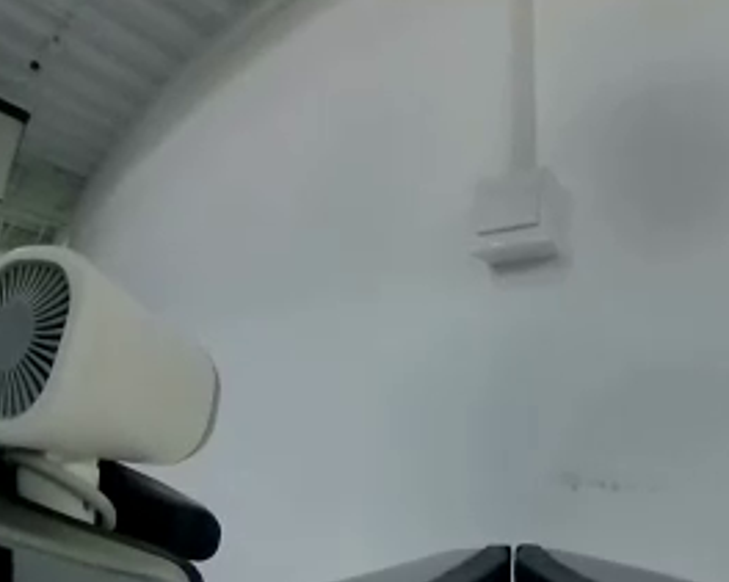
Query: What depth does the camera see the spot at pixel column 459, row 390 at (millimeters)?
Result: ~418 mm
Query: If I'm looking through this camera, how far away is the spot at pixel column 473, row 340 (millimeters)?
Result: ~423 mm
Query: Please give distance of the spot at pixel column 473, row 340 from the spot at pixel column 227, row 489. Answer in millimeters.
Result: ~518 mm
